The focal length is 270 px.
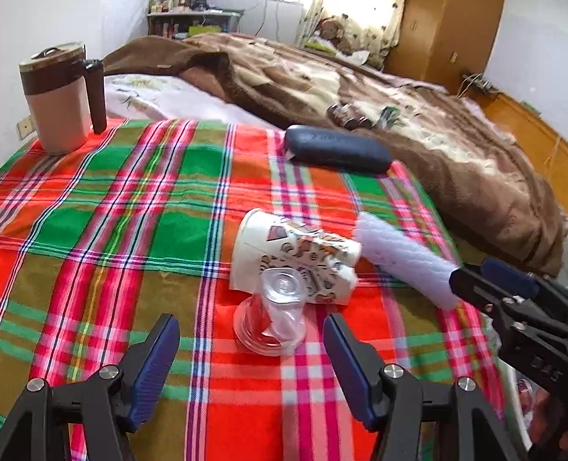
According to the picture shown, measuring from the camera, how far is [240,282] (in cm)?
16.1

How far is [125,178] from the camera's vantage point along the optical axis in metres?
0.23

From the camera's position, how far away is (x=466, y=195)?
21.92 inches

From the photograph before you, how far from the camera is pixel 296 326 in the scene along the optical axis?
14.9 centimetres

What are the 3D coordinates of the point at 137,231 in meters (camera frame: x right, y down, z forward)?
(-0.111, -0.001, 0.186)

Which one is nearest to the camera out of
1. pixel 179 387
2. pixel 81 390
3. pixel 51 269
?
pixel 81 390

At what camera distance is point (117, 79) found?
506 millimetres

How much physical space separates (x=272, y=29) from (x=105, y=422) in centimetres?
273.2

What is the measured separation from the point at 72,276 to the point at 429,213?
14.25 inches

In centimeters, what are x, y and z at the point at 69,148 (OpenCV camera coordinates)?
(-25.3, -10.6, 24.1)

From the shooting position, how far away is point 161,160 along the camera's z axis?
10.14 inches

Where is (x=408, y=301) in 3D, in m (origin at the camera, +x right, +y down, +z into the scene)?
(0.101, 0.055, 0.196)

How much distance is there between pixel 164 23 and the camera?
1.60 meters

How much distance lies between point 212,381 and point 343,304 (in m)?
0.10

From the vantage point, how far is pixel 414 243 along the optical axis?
0.20 m

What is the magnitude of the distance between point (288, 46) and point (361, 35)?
4.050 feet

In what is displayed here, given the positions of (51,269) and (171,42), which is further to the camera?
(171,42)

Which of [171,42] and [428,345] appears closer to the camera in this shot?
[428,345]

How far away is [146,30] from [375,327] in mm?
2478

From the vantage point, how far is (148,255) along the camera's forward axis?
174 mm

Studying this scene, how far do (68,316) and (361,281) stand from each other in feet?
0.69

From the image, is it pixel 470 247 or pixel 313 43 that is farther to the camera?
pixel 313 43

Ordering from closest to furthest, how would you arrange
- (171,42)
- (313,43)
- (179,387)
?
(179,387) → (171,42) → (313,43)
